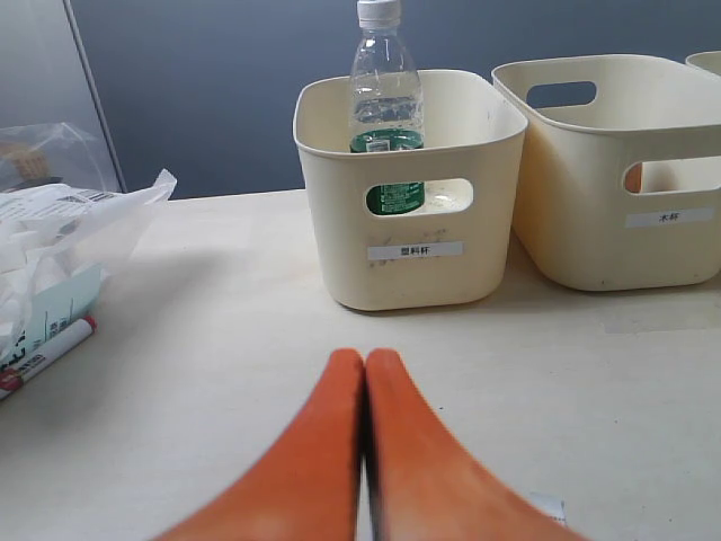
**Question:** How far is the spot at column 135, row 342 from me, looking through this camera in inches?
**Answer:** Around 18.6 in.

**Question:** So is the spot at column 561, row 72 further from the camera than 30 in, would you say?
**Answer:** No.

**Question:** Between the spot at column 579, row 277 and the spot at column 550, row 65, which is further from where the shot was taken?
**Answer:** The spot at column 550, row 65 is deeper.

**Question:** how far away is the spot at column 292, row 176 from the camera in this shot
In inches, please.
**Answer:** Depth: 47.0 in.

